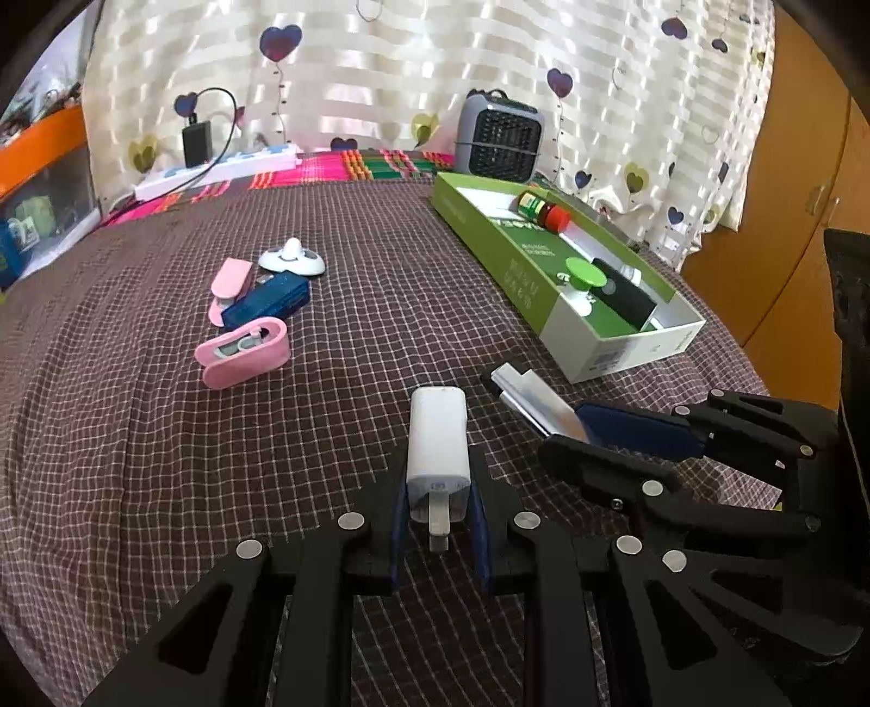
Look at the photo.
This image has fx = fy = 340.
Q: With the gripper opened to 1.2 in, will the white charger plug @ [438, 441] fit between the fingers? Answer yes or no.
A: yes
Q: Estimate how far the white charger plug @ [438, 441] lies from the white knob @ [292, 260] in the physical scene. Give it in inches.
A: 5.8 in
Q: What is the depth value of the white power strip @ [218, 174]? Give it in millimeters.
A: 325 mm
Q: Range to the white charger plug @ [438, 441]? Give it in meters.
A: 0.102 m
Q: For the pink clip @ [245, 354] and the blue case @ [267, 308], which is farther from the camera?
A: the blue case
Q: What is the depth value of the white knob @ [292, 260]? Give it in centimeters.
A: 18.3 cm
